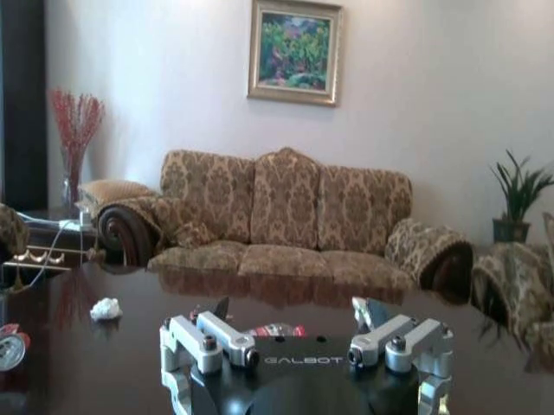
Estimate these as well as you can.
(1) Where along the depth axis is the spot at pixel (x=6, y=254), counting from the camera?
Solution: Somewhere near 1.30 m.
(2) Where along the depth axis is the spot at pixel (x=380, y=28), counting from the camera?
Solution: Somewhere near 2.54 m.
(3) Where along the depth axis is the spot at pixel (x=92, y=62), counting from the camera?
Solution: Somewhere near 2.54 m.
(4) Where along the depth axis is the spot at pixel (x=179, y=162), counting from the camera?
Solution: Somewhere near 2.31 m.
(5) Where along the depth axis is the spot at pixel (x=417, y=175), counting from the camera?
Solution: Somewhere near 2.61 m.
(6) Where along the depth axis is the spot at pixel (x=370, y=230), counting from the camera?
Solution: Somewhere near 2.27 m.
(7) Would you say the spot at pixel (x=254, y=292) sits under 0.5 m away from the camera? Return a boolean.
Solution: false
